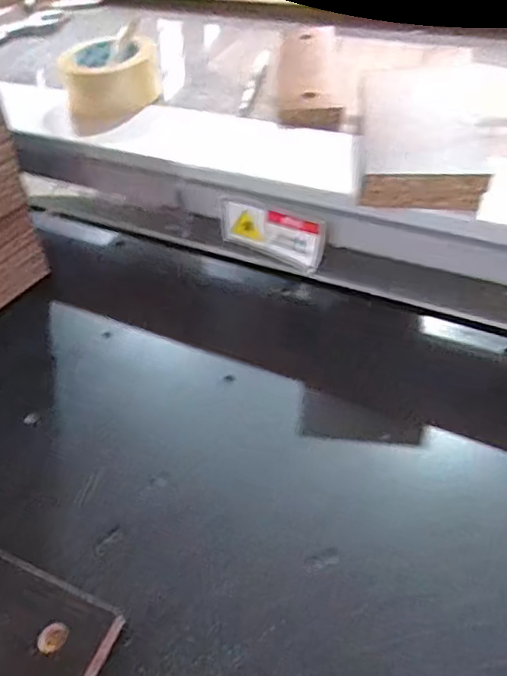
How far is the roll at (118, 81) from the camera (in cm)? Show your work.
Opposite edges: (60, 74), (160, 74)
Actual size ≈ 11.2 cm
Size in the image = 160 - 60 = 100 px
Focal length ≈ 570 px
Distance from the camera = focal length * actual size / size in the image = 570 * 11.2 / 100 = 63.8 cm
